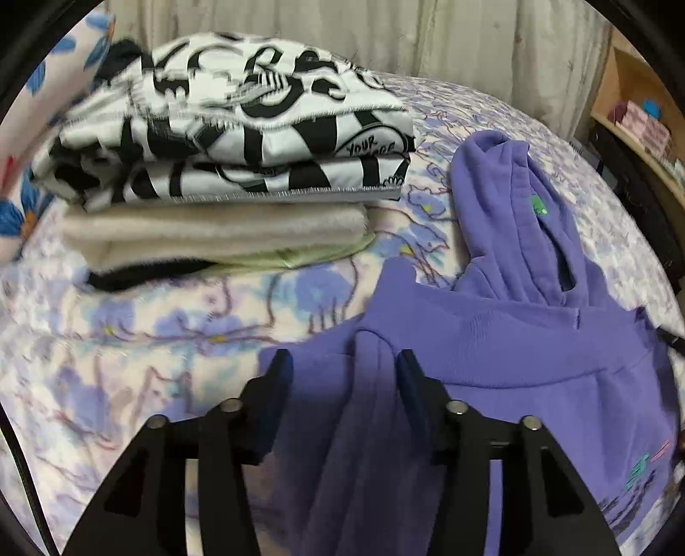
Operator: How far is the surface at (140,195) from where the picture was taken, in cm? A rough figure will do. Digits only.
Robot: 12
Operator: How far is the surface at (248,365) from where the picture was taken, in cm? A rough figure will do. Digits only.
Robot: 16
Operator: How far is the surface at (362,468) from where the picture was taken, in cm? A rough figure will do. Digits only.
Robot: 11
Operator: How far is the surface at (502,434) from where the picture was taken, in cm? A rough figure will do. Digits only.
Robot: 6
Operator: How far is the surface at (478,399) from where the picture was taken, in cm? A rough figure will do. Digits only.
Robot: 14
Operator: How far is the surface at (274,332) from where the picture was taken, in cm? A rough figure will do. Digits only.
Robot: 18
